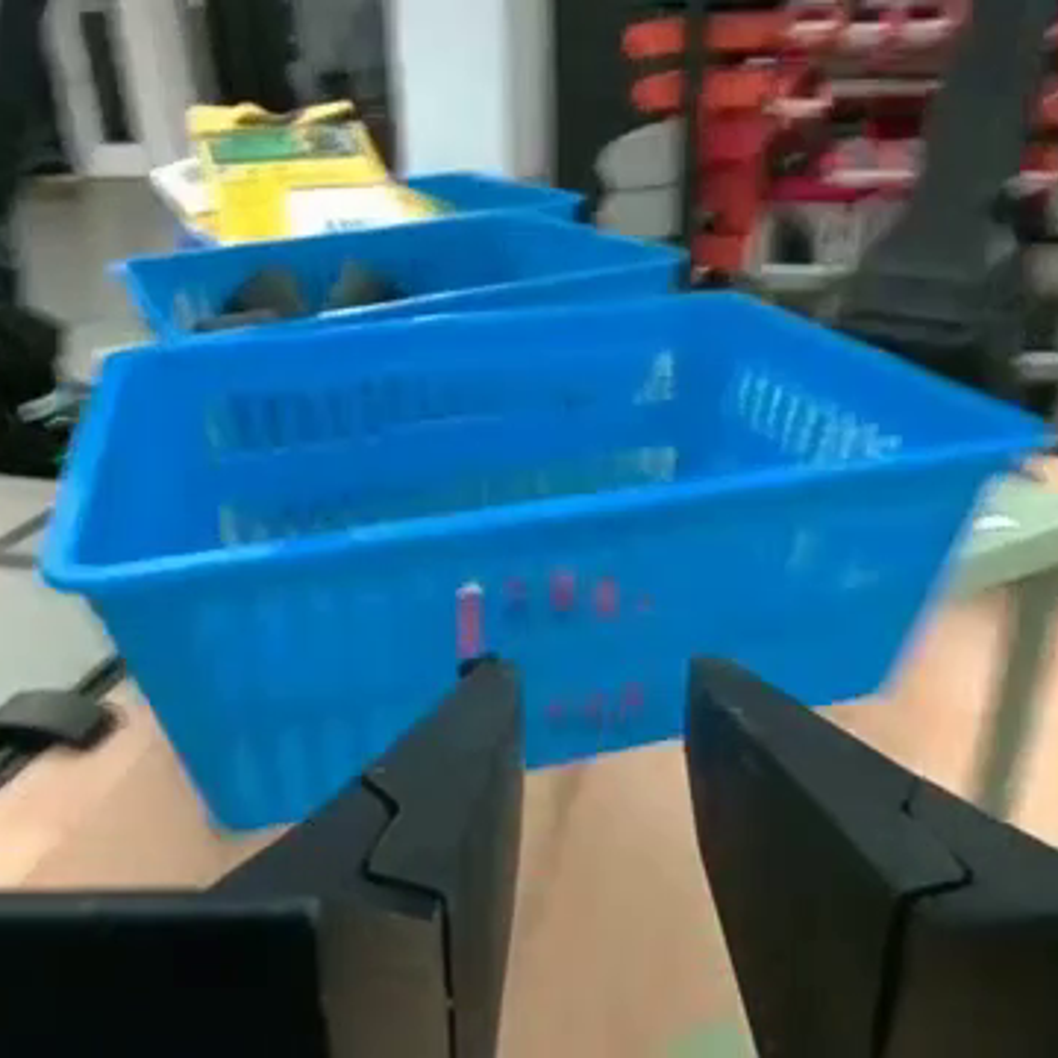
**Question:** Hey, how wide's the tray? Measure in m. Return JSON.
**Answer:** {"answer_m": 0.144}

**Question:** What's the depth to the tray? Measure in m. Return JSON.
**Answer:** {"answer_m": 0.138}

